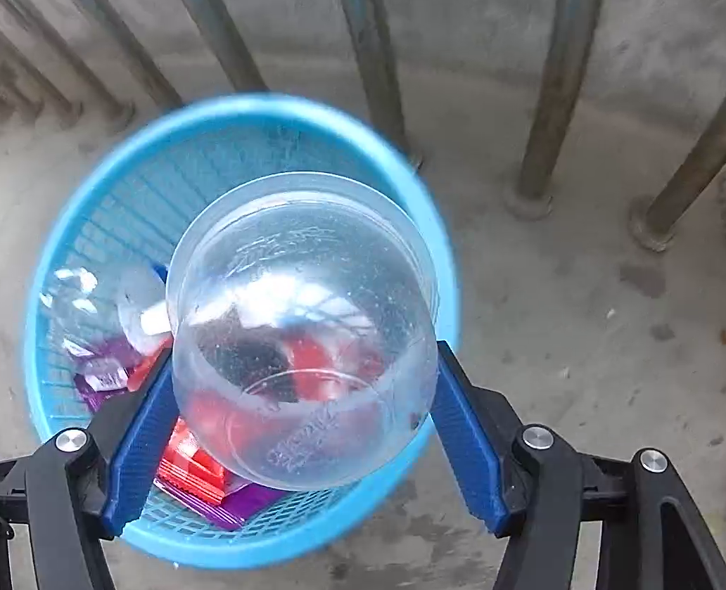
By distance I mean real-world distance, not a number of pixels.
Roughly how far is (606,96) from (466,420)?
21.12 inches

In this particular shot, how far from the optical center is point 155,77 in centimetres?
58.7

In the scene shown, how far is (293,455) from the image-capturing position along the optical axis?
0.098 metres

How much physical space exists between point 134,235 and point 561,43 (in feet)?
1.219

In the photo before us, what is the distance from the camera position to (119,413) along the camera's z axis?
7.9 cm

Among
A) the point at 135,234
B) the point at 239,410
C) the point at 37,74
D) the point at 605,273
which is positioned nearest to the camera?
the point at 239,410

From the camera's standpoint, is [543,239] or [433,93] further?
[433,93]

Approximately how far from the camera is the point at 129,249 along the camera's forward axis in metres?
0.271

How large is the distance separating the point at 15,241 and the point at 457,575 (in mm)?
806

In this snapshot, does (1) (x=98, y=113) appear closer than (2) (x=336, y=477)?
No

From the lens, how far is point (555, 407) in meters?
0.392

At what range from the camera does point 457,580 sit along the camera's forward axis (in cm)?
35.5

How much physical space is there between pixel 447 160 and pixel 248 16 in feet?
1.179

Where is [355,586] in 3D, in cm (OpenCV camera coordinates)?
(0.4, 29.5, 36.5)

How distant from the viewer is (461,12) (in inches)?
16.74

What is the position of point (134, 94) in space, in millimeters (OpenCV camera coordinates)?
(-391, -344, 617)

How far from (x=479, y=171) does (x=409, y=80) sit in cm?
17.0

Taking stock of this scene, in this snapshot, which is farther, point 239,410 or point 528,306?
point 528,306

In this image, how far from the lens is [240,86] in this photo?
57.0 cm

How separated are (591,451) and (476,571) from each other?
161 mm

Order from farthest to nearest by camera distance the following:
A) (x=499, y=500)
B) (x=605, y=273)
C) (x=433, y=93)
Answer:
1. (x=433, y=93)
2. (x=605, y=273)
3. (x=499, y=500)

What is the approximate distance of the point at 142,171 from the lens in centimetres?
26.2

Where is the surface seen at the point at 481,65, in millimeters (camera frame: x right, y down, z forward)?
(164, -291, 495)
